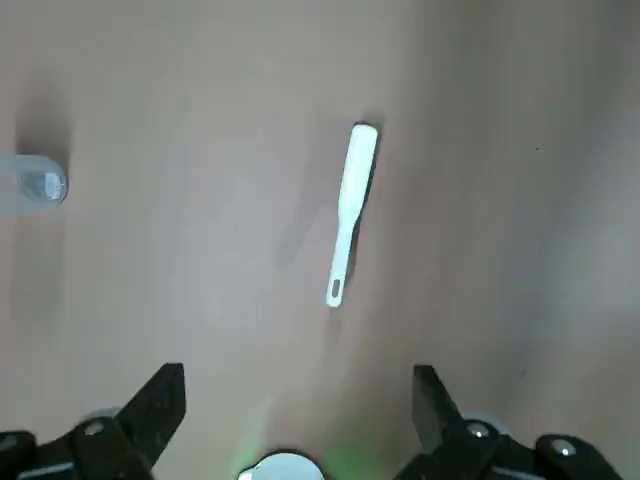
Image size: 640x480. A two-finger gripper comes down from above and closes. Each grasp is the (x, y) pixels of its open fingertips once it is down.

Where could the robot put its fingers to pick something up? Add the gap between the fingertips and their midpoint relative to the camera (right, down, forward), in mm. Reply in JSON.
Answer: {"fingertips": [[331, 210], [364, 216]], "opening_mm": 55, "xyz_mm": [42, -52, 625]}

